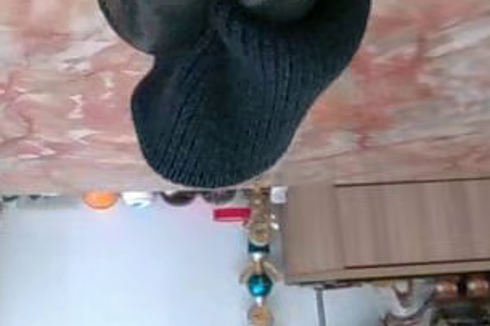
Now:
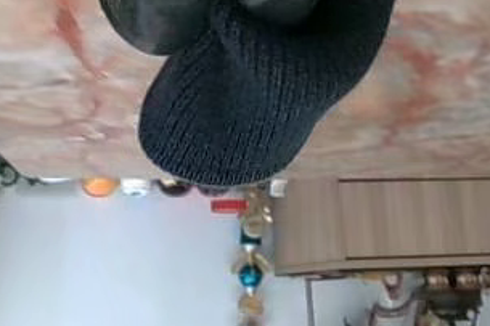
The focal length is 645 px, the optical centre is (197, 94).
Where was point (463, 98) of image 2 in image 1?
[423, 98]
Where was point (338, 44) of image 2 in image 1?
on the gripper
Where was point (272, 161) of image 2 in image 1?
on the gripper
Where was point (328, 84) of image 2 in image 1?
on the gripper
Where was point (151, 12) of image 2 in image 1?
on the gripper
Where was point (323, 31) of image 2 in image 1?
on the gripper
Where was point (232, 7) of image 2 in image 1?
on the gripper
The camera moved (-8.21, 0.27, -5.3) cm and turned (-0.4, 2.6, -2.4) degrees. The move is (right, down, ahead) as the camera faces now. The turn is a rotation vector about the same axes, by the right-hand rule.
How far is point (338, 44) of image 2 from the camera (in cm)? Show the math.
Match in image 1: it moves with the camera, so can't triangulate
Estimated depth ≈ 8.1 cm
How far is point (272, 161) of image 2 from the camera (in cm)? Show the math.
Match in image 1: it moves with the camera, so can't triangulate
Estimated depth ≈ 9.7 cm
